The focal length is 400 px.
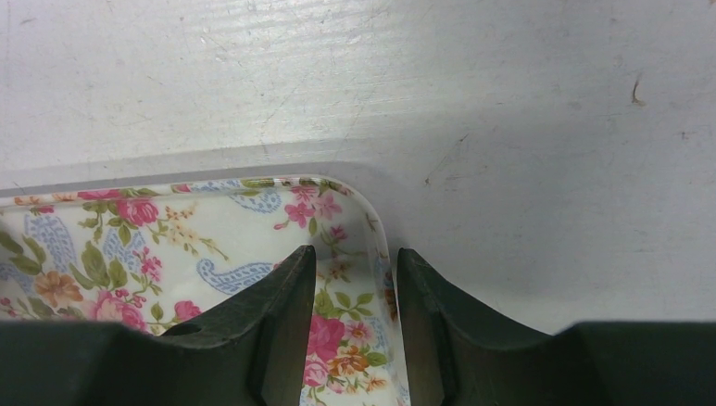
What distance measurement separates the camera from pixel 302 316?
116mm

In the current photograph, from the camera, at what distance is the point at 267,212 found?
0.485 feet

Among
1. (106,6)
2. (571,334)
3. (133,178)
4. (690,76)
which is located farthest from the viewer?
(133,178)

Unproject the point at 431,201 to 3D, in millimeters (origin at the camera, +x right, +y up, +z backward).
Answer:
(25, 0, -135)

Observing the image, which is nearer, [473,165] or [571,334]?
[571,334]

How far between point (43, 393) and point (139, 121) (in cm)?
13.3

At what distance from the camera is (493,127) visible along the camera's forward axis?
12.3 centimetres

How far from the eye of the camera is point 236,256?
15.8cm

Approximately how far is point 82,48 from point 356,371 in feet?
0.521

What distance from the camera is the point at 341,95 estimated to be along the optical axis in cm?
12.7

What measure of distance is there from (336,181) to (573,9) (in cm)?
8.5

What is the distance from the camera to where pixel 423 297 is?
0.309 feet

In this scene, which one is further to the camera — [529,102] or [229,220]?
[229,220]

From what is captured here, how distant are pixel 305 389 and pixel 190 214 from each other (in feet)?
0.307

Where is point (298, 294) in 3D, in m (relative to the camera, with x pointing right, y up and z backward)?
(-0.016, -0.024, -0.108)

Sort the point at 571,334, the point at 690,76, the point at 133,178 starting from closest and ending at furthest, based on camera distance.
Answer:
the point at 571,334, the point at 690,76, the point at 133,178

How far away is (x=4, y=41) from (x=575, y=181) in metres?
0.199

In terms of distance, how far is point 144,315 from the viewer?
0.181 meters

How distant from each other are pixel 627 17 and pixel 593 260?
0.076 metres

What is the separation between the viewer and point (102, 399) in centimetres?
3.3

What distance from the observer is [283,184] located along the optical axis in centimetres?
14.2

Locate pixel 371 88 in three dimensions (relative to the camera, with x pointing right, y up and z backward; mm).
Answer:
(4, 35, -124)

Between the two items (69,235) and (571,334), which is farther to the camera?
(69,235)
